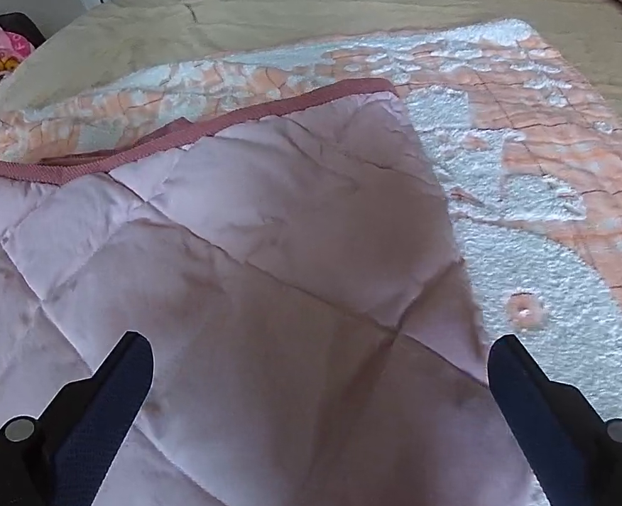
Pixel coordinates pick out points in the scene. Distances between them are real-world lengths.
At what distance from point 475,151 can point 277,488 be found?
26.8cm

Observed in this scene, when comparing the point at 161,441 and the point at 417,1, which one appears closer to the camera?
the point at 161,441

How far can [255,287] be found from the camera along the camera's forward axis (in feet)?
0.816

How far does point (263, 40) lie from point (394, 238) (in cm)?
44.2

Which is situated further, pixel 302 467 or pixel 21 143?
pixel 21 143

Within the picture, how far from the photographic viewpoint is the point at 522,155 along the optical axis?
29.7 centimetres

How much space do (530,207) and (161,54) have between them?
622 mm

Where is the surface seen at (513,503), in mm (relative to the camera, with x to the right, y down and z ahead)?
(83, 106, 146)

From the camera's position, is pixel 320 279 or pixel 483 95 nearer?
pixel 320 279

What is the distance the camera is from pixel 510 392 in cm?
9.3

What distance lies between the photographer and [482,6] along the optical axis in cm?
51.4

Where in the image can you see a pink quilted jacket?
(197,294)

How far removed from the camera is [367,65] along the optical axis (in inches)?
17.05

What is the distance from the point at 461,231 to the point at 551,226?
0.061 m

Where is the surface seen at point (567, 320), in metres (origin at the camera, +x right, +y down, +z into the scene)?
(0.140, 0.039, 0.208)

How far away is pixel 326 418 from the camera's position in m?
0.191

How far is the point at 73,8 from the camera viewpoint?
2.494m

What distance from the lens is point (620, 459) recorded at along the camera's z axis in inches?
2.19
